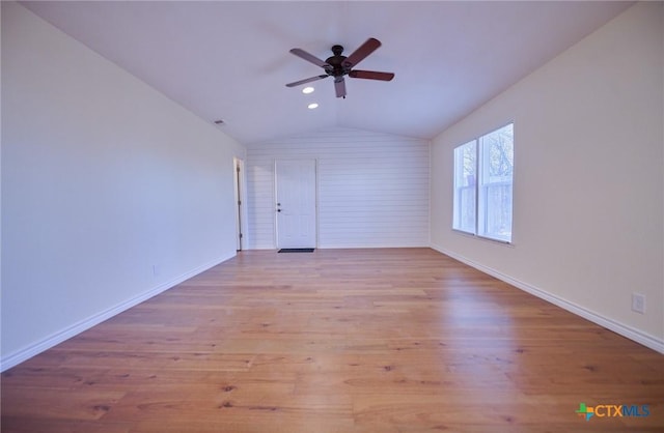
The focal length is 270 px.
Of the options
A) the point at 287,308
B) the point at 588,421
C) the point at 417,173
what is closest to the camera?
the point at 588,421

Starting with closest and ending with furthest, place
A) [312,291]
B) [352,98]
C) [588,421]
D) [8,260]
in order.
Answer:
[588,421] → [8,260] → [312,291] → [352,98]

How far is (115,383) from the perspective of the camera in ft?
5.08

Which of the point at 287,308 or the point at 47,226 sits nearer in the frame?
the point at 47,226

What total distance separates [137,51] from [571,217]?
4.14 meters

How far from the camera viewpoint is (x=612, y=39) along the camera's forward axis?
6.74 ft

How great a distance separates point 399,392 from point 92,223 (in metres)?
2.66

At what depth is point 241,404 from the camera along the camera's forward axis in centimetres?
138

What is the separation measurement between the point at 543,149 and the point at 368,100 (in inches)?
97.2

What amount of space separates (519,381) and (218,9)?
10.4 ft

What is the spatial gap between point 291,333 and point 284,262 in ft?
8.80

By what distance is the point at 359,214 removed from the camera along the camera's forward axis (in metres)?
6.11

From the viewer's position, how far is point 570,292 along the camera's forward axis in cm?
247

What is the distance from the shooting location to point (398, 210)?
608cm

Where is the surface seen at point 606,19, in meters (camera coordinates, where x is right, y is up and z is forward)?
(2.06, 1.48, 2.04)

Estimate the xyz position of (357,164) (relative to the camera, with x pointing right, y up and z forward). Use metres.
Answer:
(0.56, 1.16, 6.05)

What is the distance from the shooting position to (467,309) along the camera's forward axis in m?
2.57

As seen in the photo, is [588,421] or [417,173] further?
[417,173]

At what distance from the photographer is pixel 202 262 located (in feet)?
13.8

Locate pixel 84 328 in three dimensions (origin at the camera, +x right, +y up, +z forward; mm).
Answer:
(-1996, -908, 2197)

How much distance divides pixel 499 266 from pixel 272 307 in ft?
9.58

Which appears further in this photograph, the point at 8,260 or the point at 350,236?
the point at 350,236

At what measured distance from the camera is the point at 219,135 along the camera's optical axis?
480 centimetres
